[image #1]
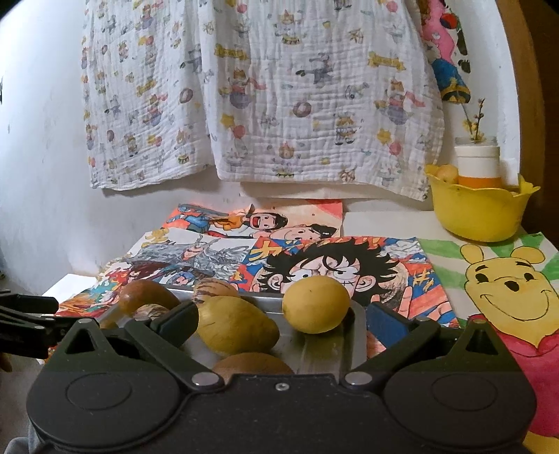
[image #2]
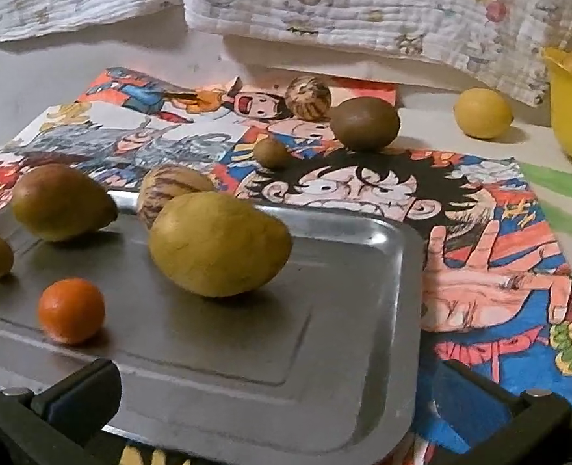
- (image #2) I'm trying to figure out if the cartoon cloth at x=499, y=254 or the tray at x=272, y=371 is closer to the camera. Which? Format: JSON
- {"value": "tray"}
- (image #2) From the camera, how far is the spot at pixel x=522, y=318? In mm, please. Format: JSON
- {"value_mm": 211}
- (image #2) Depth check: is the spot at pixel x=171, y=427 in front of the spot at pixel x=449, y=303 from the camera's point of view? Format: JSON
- {"value": true}
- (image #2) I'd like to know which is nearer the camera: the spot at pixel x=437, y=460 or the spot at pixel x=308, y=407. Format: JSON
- {"value": "spot at pixel x=437, y=460"}
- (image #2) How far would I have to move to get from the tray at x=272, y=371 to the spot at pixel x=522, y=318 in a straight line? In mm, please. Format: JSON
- {"value_mm": 121}
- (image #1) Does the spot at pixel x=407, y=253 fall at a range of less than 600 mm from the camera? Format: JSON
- {"value": true}
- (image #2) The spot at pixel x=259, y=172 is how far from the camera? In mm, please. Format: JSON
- {"value_mm": 407}
